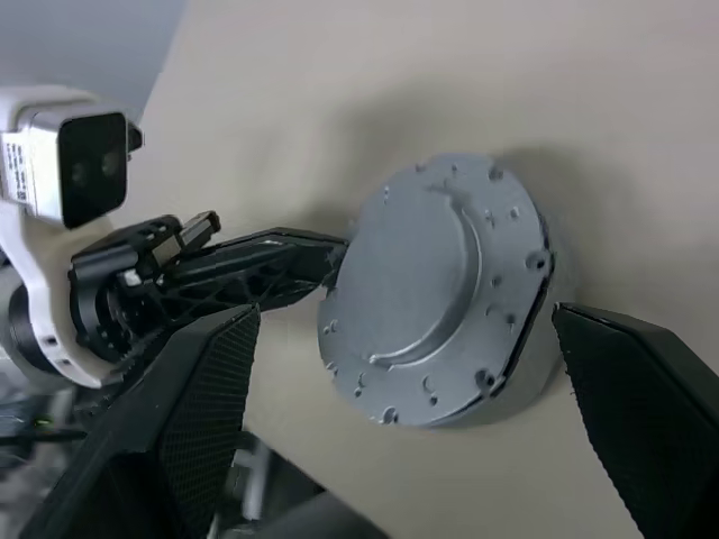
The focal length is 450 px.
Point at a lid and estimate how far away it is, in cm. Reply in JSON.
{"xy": [438, 281], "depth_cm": 13.5}
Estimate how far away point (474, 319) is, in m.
0.123
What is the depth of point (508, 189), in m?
0.131
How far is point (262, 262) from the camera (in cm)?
15.7
